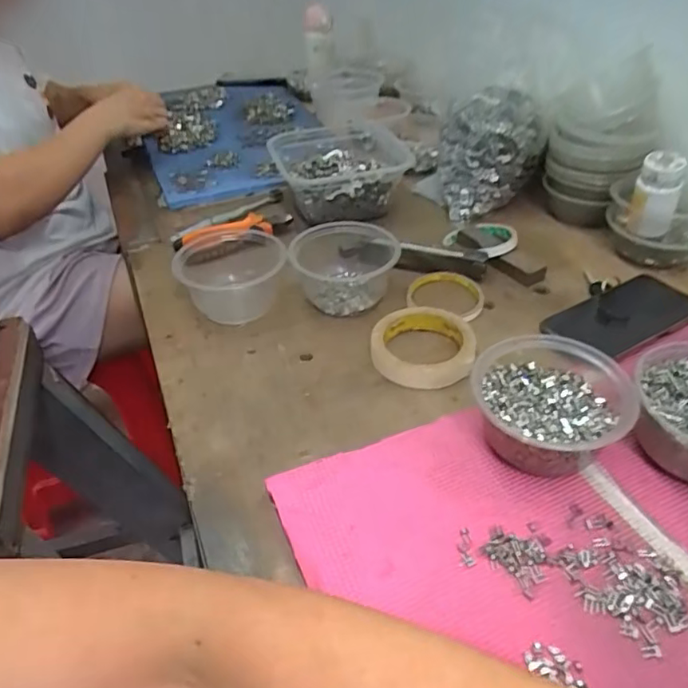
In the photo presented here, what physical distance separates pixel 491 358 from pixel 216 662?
30.2 cm

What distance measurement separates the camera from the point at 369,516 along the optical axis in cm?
41.2

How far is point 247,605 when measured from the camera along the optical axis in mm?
252

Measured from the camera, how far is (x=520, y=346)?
1.520 feet

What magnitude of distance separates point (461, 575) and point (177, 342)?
14.17 inches

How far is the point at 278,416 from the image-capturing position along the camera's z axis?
0.49 meters

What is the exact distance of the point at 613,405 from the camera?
1.428 feet

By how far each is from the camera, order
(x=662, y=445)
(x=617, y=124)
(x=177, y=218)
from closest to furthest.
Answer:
(x=662, y=445)
(x=617, y=124)
(x=177, y=218)

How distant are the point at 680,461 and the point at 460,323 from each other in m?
0.23

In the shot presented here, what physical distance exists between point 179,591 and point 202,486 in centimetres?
20.4

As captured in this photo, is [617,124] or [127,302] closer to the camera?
[617,124]

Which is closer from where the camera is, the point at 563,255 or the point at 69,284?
the point at 563,255

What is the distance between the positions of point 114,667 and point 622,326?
675 millimetres

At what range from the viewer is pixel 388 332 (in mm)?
568

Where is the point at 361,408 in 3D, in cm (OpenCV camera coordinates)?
(1.5, 5.7, 50.9)

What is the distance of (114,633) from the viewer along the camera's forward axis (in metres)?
0.22

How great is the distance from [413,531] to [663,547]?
6.58 inches

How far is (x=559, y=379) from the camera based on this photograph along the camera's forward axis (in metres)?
0.46

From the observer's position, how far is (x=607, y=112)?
2.223 feet

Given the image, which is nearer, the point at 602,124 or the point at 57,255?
the point at 602,124

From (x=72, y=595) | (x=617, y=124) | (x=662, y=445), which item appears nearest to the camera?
(x=72, y=595)

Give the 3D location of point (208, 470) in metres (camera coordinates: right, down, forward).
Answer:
(-0.109, 0.102, 0.460)

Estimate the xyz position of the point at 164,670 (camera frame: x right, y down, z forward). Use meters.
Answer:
(-0.075, 0.135, 0.236)
